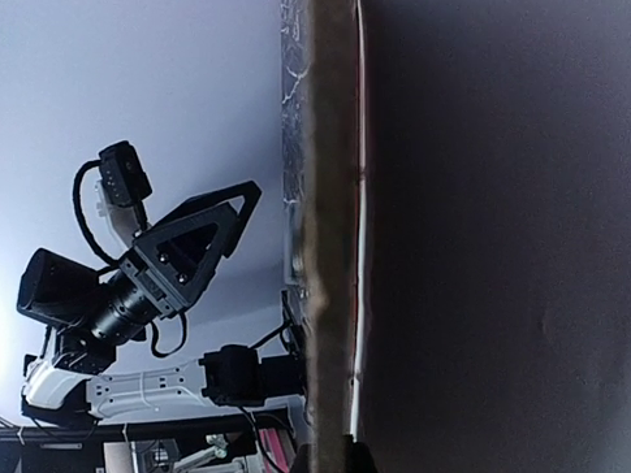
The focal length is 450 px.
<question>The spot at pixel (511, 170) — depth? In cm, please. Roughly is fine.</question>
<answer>18 centimetres</answer>
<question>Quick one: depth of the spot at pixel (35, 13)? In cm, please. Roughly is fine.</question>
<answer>60 centimetres</answer>
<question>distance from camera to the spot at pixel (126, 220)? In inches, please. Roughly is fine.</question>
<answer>14 inches</answer>
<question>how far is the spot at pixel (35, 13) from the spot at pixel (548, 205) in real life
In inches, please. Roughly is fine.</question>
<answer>32 inches</answer>
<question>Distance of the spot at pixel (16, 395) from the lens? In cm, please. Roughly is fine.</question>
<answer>76 centimetres</answer>
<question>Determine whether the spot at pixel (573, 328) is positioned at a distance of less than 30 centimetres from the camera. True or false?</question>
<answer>true</answer>
